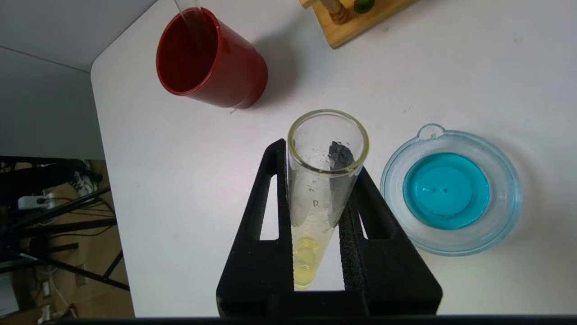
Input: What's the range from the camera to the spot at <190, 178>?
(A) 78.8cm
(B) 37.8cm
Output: (B)
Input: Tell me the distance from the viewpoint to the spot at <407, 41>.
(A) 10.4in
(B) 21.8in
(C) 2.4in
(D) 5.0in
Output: (A)
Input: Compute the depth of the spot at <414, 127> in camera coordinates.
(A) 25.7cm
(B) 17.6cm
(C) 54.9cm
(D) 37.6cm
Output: (A)
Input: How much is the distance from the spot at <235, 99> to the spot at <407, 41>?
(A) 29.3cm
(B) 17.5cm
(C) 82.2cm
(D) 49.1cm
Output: (B)
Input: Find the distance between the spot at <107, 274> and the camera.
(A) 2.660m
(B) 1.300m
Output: (B)
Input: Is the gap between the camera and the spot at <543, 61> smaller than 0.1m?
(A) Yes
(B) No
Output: (B)
